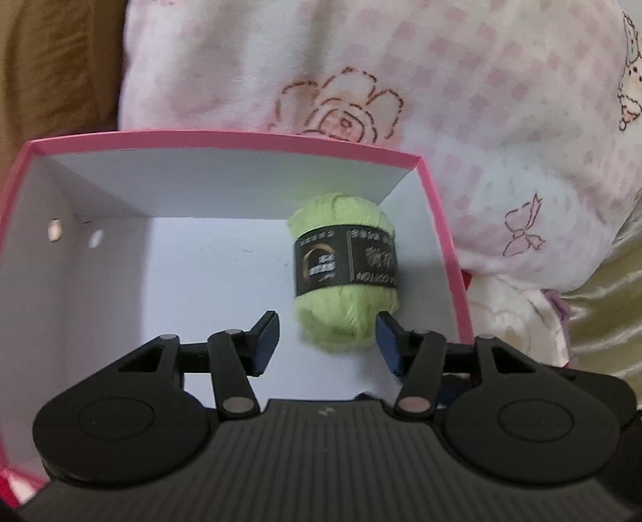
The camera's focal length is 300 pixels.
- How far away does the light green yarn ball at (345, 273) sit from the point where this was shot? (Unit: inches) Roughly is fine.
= 7
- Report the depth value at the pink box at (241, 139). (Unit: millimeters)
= 163
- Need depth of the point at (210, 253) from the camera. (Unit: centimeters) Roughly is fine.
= 23
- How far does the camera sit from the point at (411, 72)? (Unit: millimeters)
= 178
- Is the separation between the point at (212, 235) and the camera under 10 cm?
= No
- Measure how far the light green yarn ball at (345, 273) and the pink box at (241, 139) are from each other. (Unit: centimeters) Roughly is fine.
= 10
